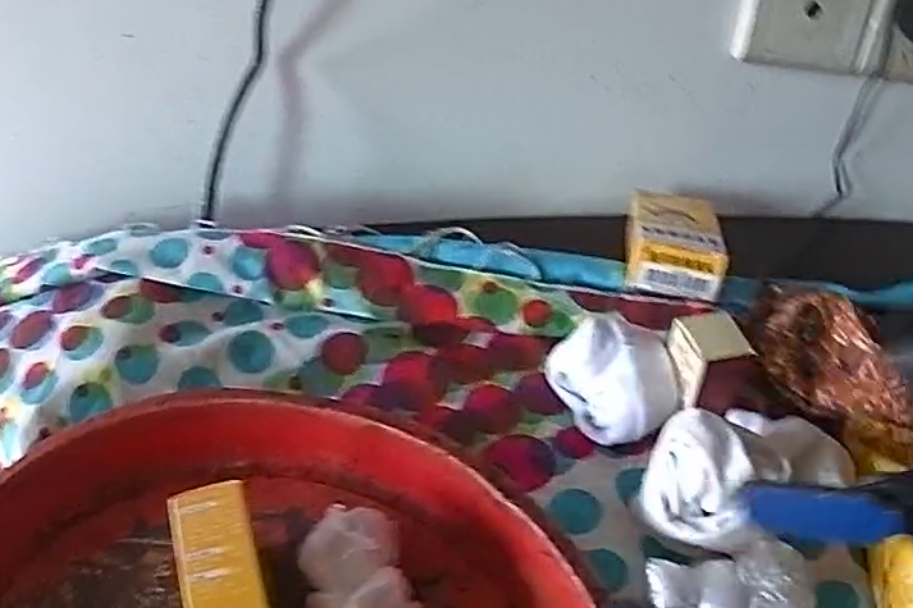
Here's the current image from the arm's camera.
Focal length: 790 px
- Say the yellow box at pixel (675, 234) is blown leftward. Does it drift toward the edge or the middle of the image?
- The middle.
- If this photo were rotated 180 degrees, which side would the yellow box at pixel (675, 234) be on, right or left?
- Left.
